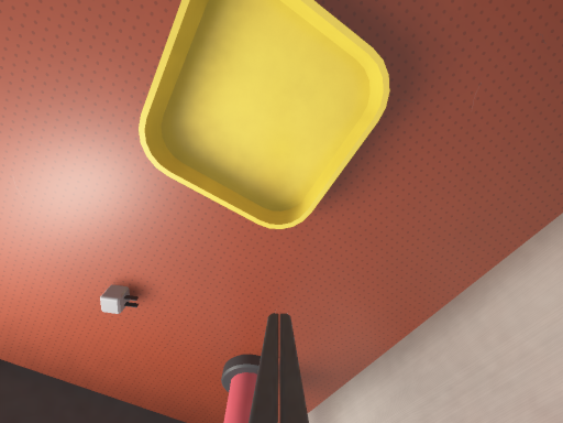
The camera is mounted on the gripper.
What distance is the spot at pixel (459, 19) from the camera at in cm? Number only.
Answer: 22.6
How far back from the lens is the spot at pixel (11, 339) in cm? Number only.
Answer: 39.8
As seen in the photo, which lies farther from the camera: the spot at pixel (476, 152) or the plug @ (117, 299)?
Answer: plug @ (117, 299)
